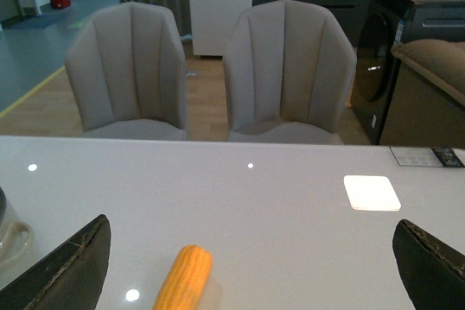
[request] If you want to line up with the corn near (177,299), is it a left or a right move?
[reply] Pretty sure it's left.
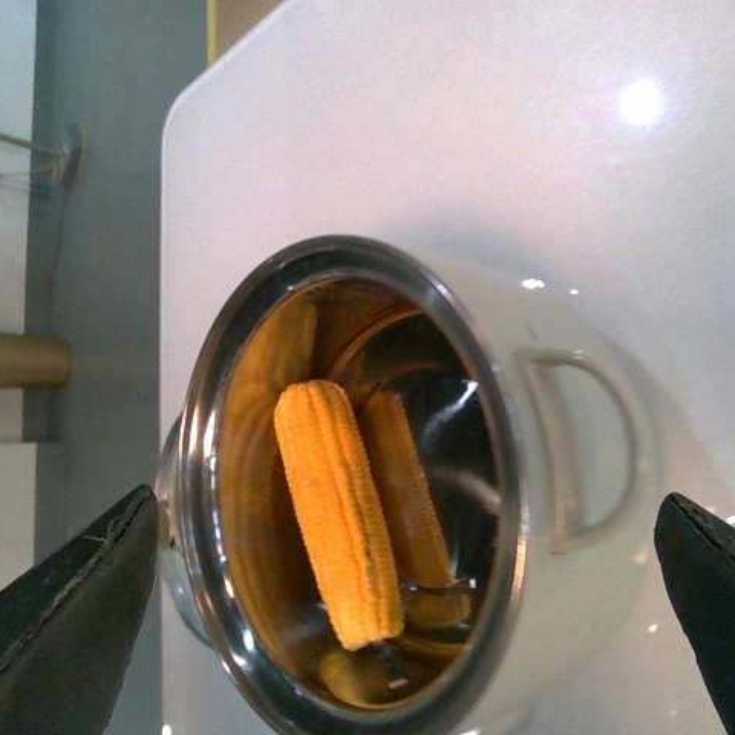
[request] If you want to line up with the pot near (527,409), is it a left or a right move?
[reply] Pretty sure it's right.
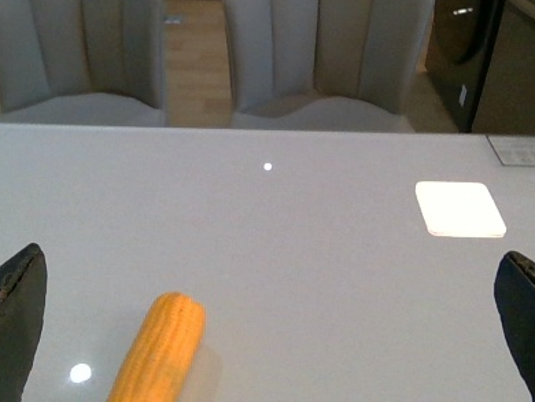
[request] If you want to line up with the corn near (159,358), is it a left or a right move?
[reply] Pretty sure it's left.
